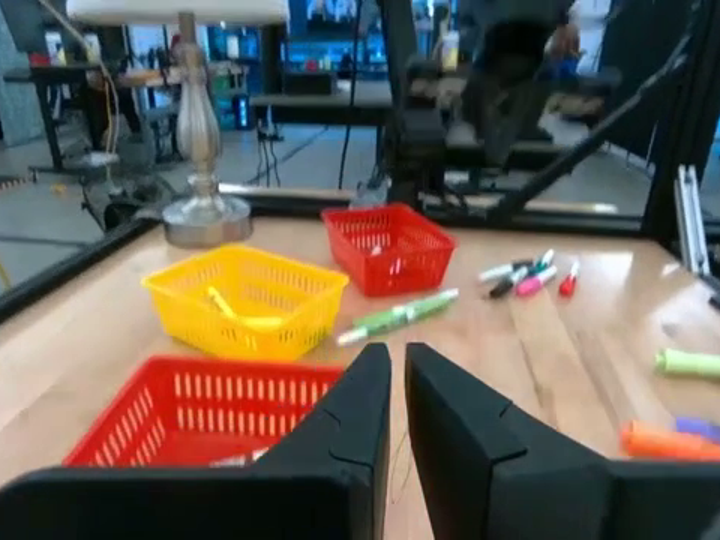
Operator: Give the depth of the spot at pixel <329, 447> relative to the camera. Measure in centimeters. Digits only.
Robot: 6.1
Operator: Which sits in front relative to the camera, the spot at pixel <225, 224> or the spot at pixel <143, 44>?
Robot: spot at pixel <225, 224>
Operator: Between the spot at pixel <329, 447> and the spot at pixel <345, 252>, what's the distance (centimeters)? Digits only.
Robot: 49.4
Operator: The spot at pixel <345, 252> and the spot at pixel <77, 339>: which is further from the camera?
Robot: spot at pixel <345, 252>
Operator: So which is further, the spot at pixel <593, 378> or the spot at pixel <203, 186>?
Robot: spot at pixel <203, 186>
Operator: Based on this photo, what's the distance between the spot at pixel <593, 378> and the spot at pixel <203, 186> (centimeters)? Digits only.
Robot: 53.2
